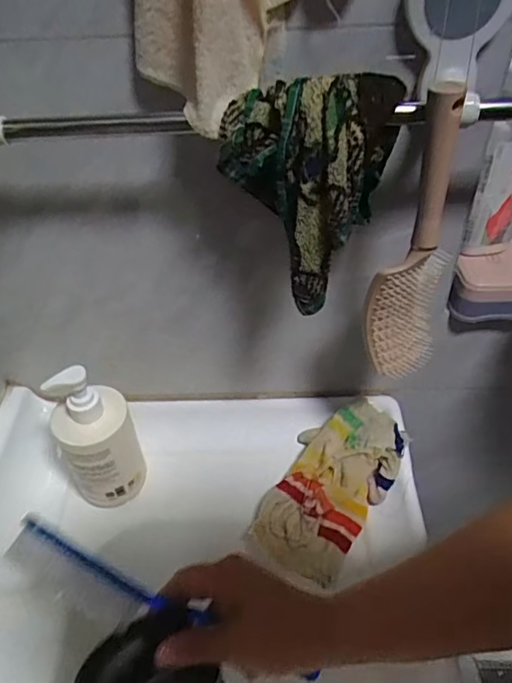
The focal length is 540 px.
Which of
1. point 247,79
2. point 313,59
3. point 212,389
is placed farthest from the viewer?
point 212,389

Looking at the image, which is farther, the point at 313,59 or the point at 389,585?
the point at 313,59

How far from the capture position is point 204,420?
0.668 meters

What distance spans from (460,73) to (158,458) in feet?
1.649

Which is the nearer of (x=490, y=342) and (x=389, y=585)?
(x=389, y=585)

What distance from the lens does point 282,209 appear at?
409mm

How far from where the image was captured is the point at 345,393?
675mm

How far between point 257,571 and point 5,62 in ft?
1.408

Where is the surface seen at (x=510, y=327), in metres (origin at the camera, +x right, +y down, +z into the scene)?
(0.284, -0.015, 0.600)

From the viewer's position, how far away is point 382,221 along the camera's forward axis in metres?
0.506

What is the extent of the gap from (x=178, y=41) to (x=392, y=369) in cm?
32.7

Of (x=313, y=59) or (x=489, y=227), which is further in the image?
(x=489, y=227)

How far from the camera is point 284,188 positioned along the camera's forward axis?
394mm

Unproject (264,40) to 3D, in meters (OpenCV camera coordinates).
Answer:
(0.006, -0.211, 0.378)

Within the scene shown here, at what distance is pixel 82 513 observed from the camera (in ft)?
2.057

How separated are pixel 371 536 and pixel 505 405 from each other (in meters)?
0.265

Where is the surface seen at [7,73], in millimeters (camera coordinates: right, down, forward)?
(-197, -213, 428)

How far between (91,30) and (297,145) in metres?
0.185

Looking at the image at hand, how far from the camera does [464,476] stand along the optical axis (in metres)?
0.781

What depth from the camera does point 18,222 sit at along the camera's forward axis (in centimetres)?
51.5

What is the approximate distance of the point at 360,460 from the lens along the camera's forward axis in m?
0.599

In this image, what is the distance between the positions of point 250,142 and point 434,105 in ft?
0.416

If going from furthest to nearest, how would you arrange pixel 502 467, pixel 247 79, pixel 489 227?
1. pixel 502 467
2. pixel 489 227
3. pixel 247 79
